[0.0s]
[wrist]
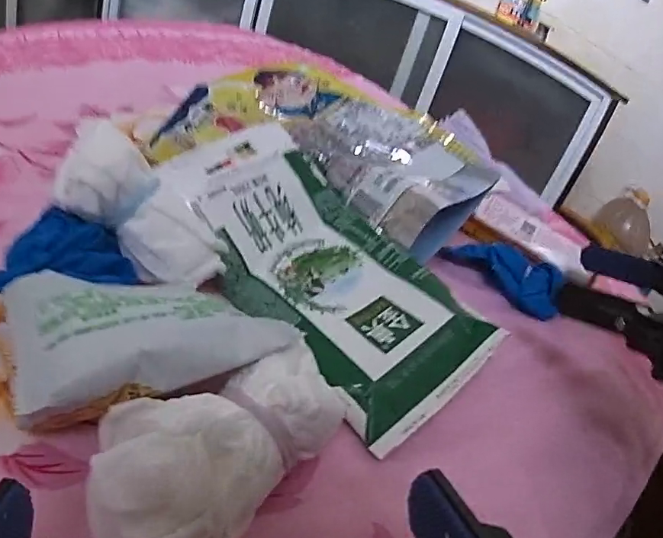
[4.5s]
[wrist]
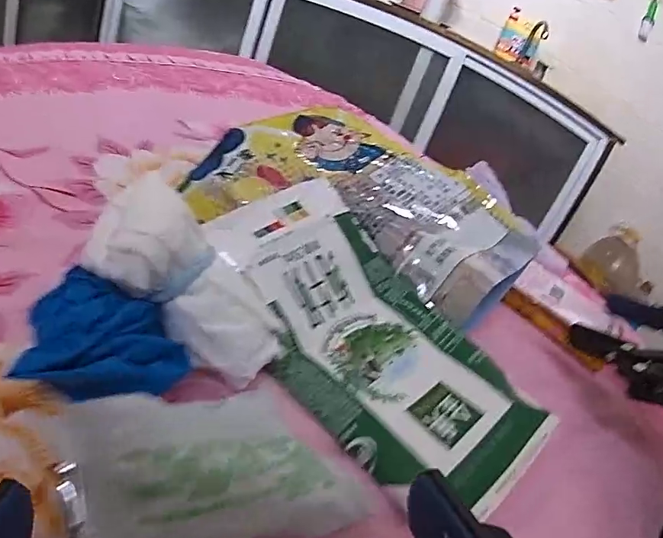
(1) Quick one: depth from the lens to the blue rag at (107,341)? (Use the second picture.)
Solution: 0.137 meters.
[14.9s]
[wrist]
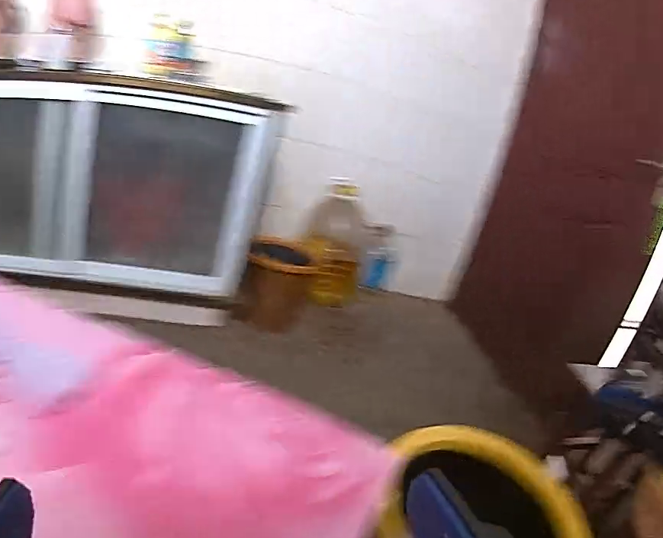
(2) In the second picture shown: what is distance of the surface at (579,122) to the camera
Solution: 1.238 meters.
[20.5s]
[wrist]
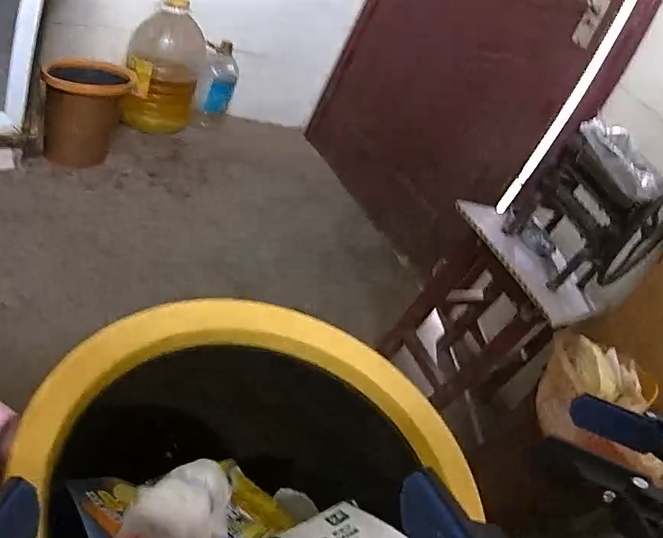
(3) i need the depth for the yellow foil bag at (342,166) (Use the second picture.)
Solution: 0.292 meters.
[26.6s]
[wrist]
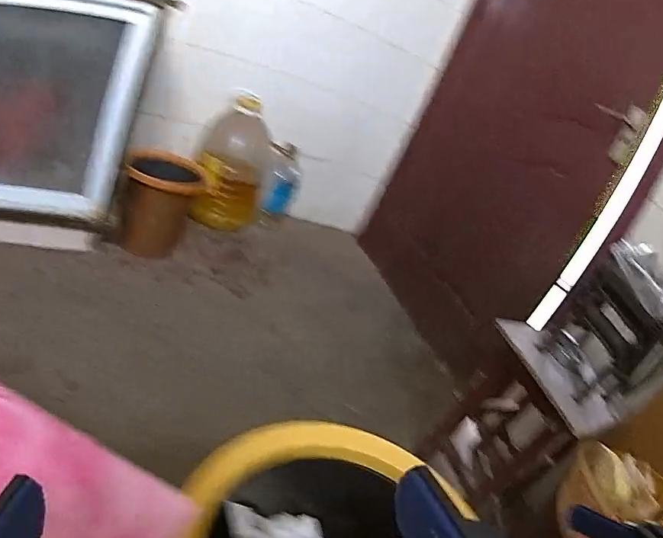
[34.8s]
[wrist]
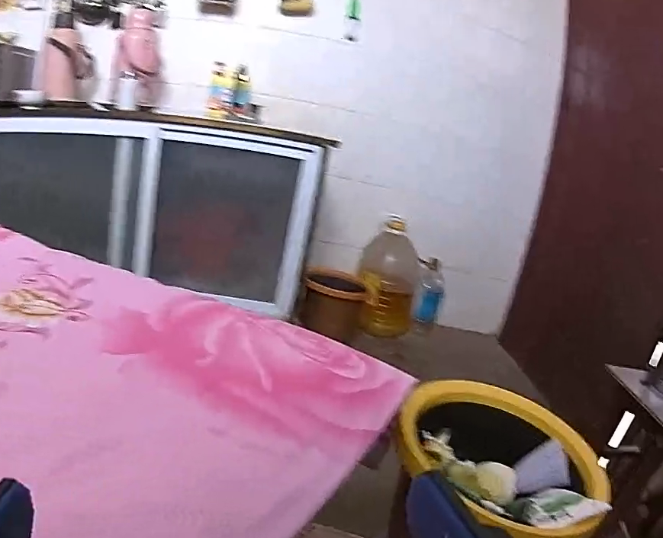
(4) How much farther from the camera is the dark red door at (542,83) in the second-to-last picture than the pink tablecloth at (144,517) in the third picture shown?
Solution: 1.177 meters.
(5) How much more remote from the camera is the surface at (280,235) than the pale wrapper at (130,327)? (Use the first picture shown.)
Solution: 0.111 meters.
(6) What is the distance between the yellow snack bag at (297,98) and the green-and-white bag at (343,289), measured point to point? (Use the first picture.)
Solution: 0.152 meters.
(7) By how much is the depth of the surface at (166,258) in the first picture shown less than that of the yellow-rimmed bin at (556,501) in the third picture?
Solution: 0.281 meters.
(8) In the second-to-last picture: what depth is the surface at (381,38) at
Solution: 1.764 meters.
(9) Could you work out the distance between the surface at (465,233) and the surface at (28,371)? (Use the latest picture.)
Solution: 2.125 meters.
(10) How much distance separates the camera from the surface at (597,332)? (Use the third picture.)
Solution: 1.437 meters.
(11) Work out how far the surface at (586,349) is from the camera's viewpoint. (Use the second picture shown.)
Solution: 0.284 meters.
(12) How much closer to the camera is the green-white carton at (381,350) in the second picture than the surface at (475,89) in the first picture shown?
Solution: 1.122 meters.
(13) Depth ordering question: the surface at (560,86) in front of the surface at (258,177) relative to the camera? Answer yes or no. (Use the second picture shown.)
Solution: No.
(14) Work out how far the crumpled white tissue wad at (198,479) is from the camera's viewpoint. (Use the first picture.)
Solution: 0.113 meters.
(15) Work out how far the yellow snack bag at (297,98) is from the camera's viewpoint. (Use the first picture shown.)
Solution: 0.305 meters.
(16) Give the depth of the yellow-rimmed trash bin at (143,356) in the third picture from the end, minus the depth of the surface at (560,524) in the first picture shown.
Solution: 0.062 meters.
